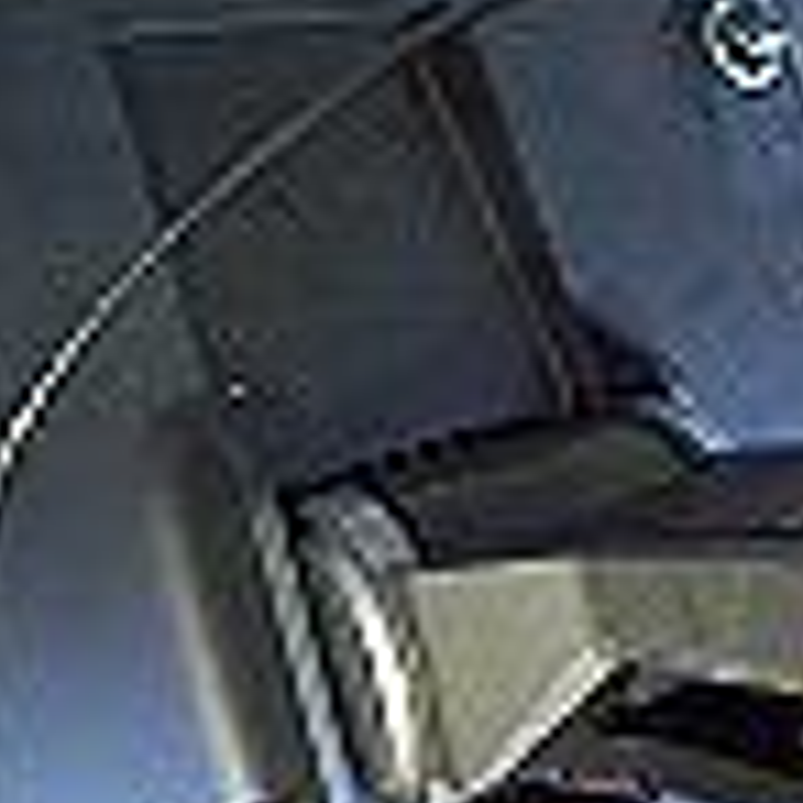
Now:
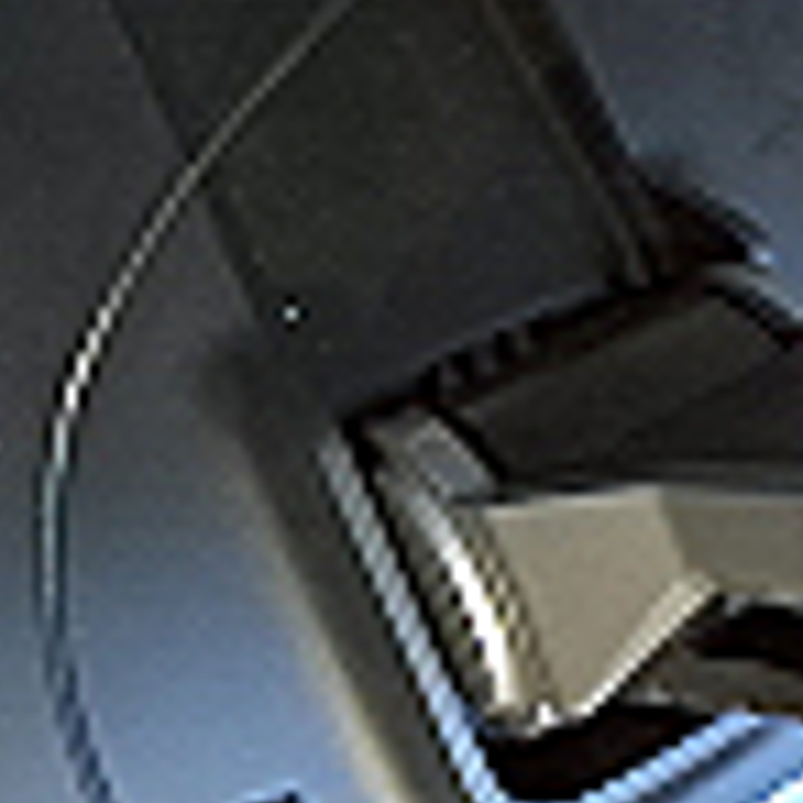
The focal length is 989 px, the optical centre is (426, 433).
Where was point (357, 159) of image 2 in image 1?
[320, 260]
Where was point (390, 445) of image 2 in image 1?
[320, 518]
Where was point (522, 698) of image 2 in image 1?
[417, 777]
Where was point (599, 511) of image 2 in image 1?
[518, 578]
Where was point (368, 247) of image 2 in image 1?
[320, 340]
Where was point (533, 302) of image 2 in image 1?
[470, 413]
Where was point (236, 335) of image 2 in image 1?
[183, 401]
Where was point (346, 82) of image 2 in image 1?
[320, 190]
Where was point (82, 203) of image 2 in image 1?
[57, 256]
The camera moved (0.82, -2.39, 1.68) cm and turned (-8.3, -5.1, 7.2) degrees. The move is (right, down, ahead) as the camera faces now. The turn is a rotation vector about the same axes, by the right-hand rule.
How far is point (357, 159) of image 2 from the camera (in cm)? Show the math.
In image 1: (320, 260)
Lens distortion: small
With the camera's turn undone = (320, 260) rotated by (8.3, 5.1, -7.2) degrees = (376, 119)
Shift in y = 119 − 159 = -40 px
Pixels from centre = 119 − 433 = -314 px
Depth = (focal length × move down − pixels from centre × move ahead) ÷ shift = (989 × (-2.39) − (-314) × 1.68) ÷ (-40) = (-2363.71 − (-527.52)) ÷ (-40) = -1836.19 ÷ (-40) = 45.9 cm
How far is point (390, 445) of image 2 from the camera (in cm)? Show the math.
In image 1: (320, 518)
Lens distortion: small
With the camera's turn undone = (320, 518) rotated by (8.3, 5.1, -7.2) degrees = (411, 382)
Shift in y = 382 − 445 = -63 px
Pixels from centre = 382 − 433 = -51 px
Depth = (focal length × move down − pixels from centre × move ahead) ÷ shift = (989 × (-2.39) − (-51) × 1.68) ÷ (-63) = (-2363.71 − (-85.68)) ÷ (-63) = -2278.03 ÷ (-63) = 36.2 cm
